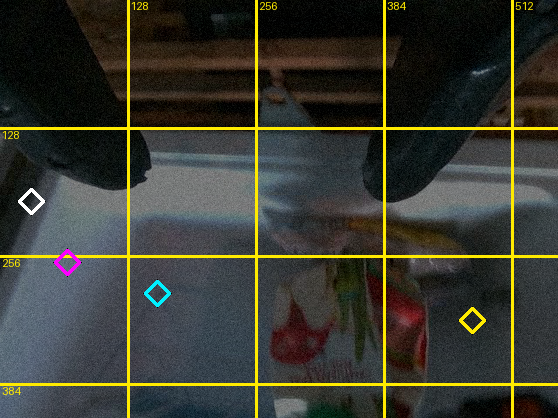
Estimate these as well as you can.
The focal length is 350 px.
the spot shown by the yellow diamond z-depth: 12.1 inches
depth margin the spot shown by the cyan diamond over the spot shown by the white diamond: 6.4 inches
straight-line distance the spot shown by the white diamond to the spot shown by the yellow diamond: 14.8 inches
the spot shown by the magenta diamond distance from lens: 11.8 inches
